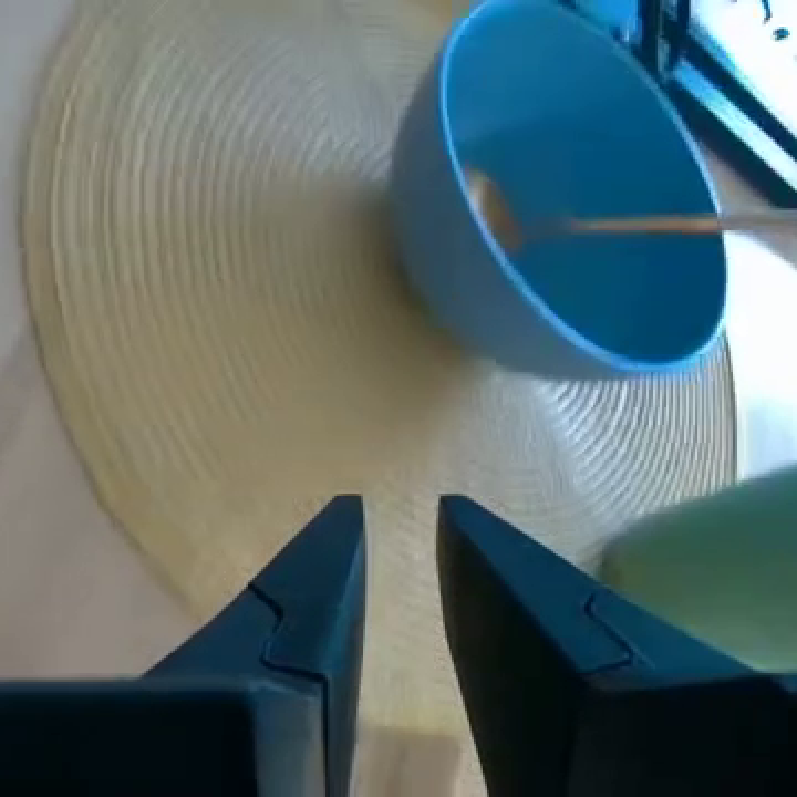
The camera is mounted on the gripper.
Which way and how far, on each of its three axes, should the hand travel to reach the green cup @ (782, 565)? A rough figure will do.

Right by 0.13 m, down by 0.08 m, forward by 0.11 m.

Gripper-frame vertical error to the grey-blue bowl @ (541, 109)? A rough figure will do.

Up by 0.06 m.

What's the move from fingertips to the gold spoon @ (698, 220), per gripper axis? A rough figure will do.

Right by 0.13 m, up by 0.02 m, forward by 0.19 m.

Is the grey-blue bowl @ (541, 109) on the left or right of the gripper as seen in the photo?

Right.

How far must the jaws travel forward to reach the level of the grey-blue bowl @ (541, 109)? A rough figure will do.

0.22 m.

